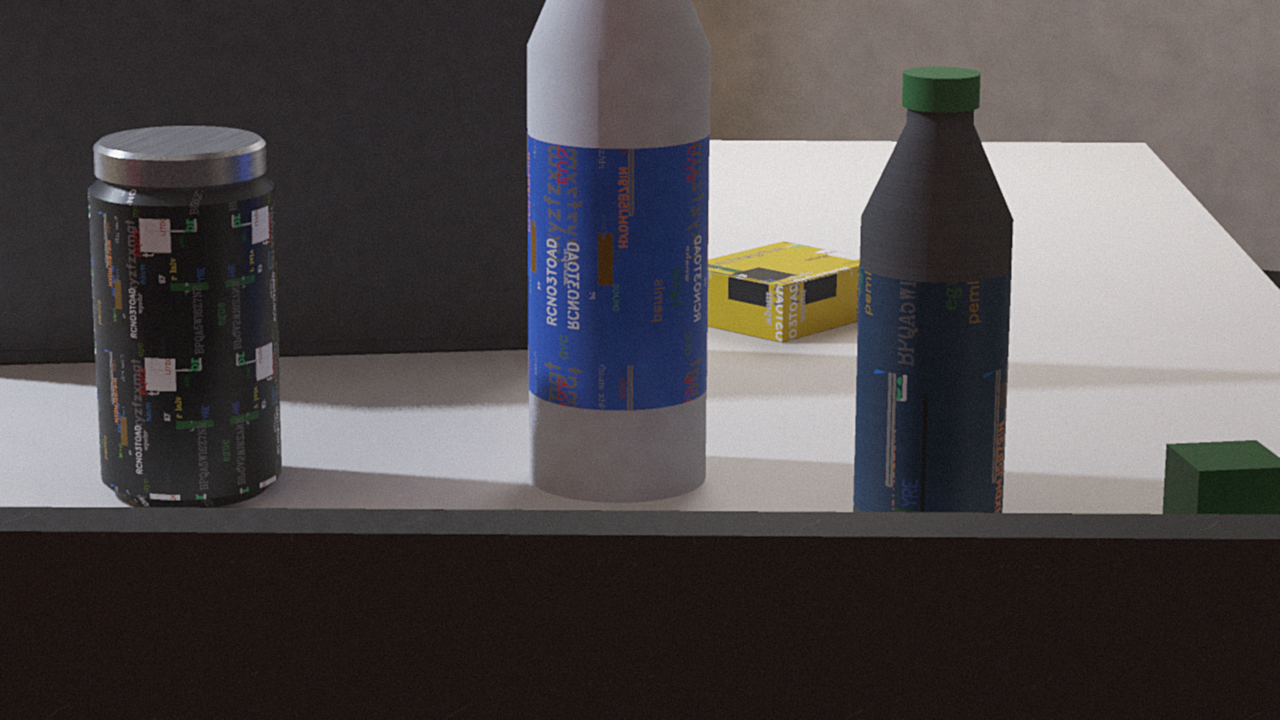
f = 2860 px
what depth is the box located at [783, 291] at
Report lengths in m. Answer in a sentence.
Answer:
It's 1.45 m away.
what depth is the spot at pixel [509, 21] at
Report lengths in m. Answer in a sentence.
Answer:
It's 1.36 m away.
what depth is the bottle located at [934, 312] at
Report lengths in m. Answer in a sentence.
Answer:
It's 1.10 m away.
